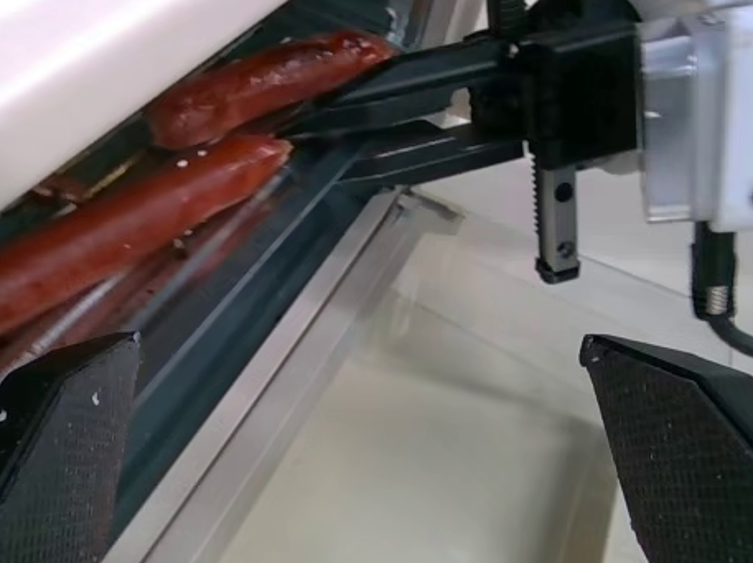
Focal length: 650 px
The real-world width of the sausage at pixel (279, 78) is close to 2 cm.
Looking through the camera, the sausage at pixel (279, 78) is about 19 cm away.
